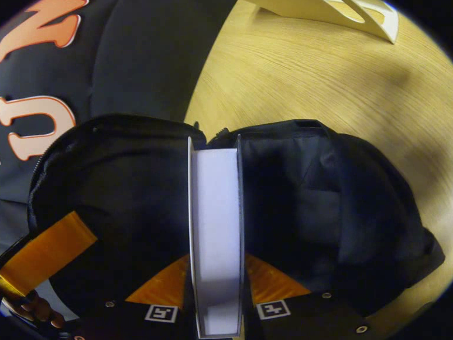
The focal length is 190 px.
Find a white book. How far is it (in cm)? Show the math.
Position in the image: (216, 224)
Edge pixels: (189, 240), (243, 238)
Apparent size = sqrt((243 - 189)^2 + (240 - 238)^2) = 54 px
Real size ≈ 3.5 cm
Distance from the camera = focal length * real size / apparent size = 190 * 3.5 / 54 = 12.3 cm
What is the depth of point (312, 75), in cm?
18.3
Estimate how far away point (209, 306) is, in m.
0.104
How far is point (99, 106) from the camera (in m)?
0.453
